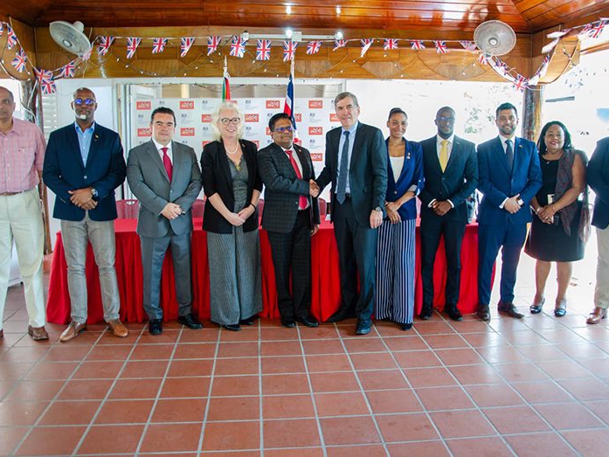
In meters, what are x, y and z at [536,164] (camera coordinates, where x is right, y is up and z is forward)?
(1.83, 0.50, 3.99)

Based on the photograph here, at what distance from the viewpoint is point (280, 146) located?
12.3 ft

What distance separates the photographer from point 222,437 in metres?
2.50

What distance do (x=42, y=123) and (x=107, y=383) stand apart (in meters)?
3.71

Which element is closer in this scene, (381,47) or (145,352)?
(145,352)

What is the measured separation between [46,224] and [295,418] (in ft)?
14.0

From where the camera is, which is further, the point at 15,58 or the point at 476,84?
the point at 476,84

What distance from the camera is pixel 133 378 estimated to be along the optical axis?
312cm

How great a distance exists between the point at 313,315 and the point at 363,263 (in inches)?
25.7

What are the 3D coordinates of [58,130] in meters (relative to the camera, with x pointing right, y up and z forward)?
(-1.71, 0.68, 3.57)

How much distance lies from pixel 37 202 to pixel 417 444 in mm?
2990

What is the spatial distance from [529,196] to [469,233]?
0.54m

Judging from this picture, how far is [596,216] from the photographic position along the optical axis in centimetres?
406

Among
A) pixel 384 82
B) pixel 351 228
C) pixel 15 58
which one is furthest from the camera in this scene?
pixel 384 82

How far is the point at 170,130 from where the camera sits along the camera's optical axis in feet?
12.0

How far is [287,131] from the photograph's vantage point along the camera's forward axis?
3.70m

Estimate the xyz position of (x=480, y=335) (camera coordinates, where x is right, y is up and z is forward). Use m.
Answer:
(1.33, -0.80, 3.81)

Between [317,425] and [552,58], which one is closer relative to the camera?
[317,425]

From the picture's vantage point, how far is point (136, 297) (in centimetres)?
401

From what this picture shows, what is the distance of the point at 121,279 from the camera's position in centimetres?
400

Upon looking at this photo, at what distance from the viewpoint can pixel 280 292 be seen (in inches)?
154

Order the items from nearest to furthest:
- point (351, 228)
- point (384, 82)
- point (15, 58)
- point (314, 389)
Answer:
point (314, 389) < point (351, 228) < point (15, 58) < point (384, 82)

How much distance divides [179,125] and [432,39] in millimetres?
3289
